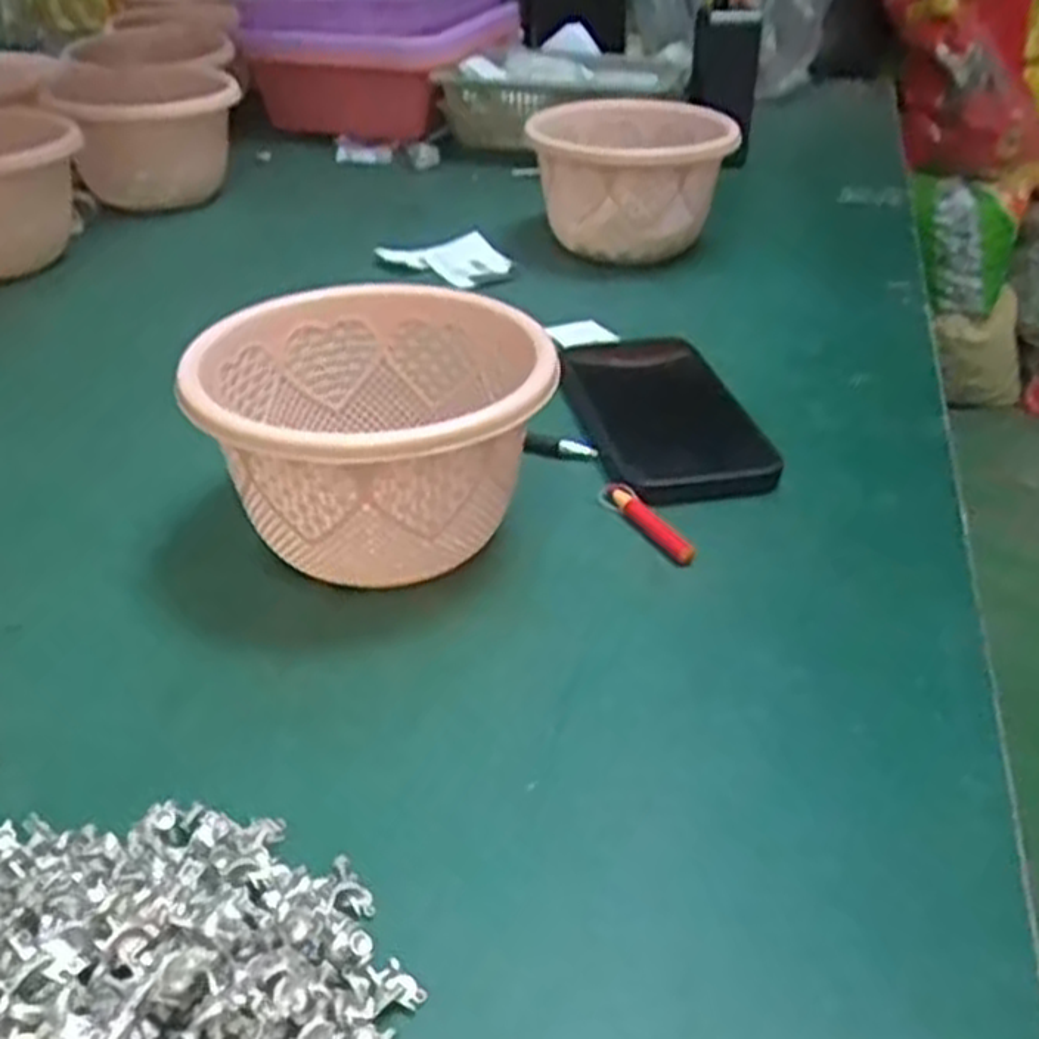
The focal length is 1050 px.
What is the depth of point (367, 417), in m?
0.404
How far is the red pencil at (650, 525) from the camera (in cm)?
47.9
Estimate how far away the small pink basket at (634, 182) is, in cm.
77.4
